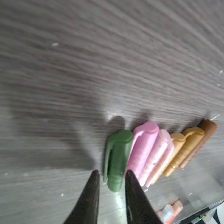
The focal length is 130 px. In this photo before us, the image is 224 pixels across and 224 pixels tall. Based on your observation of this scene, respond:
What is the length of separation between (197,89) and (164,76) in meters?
0.040

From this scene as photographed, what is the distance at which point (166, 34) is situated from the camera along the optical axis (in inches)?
2.50

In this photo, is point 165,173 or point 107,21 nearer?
point 107,21

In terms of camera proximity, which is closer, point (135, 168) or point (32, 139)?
point (32, 139)

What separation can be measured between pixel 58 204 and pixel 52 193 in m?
0.019

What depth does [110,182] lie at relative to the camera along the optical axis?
0.105 meters

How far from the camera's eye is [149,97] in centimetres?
8.3

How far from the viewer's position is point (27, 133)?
0.208 feet

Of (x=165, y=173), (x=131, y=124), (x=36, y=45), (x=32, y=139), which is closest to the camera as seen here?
(x=36, y=45)

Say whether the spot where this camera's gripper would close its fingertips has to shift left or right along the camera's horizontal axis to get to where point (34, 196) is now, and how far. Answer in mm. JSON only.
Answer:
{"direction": "left", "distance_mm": 54}

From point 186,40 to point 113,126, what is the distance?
0.211 ft

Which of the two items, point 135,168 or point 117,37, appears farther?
point 135,168

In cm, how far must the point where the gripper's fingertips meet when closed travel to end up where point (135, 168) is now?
2.1

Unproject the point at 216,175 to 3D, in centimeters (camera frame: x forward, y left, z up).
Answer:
(29.7, -24.2, -13.8)

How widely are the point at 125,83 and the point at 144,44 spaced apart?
21mm

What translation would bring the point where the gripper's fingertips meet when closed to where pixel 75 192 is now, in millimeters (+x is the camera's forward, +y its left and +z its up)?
(12, 30, -17)

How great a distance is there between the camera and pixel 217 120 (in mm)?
141

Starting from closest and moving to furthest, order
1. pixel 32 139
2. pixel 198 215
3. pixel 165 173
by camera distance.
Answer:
pixel 32 139 < pixel 165 173 < pixel 198 215

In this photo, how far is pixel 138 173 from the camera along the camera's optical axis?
0.352ft

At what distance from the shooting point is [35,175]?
80 millimetres

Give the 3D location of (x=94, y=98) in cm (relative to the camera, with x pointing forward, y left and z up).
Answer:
(6.7, 1.0, 0.7)

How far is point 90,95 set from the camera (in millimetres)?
65

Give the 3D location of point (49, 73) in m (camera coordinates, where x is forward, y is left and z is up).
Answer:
(0.053, 0.027, 0.016)

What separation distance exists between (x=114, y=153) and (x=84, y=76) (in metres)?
0.055

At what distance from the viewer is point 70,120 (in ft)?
0.227

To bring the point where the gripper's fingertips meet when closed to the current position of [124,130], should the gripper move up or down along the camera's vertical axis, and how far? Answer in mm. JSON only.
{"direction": "up", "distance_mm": 35}
